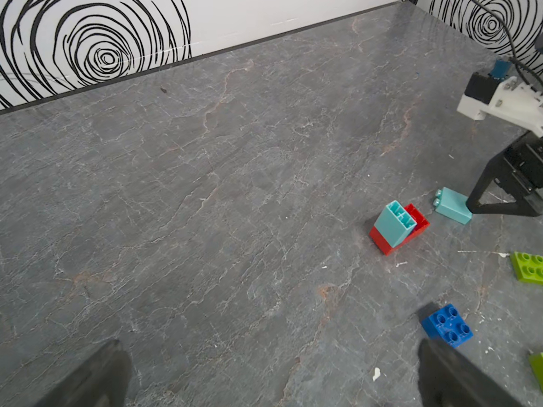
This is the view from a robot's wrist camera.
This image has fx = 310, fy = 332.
<question>How far laterally do the gripper fingers have to travel to be aligned with the light blue block at pixel (x=394, y=224)? Measure in millimeters. A rough figure will do. Return JSON. Use signs: + is right.</question>
<answer>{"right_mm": 128}</answer>
<question>How far forward is the light blue block at pixel (x=394, y=224), measured from the fingertips along where the gripper points? Measure in millimeters. A rough figure will do. Return JSON.</question>
<answer>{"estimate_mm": 209}</answer>
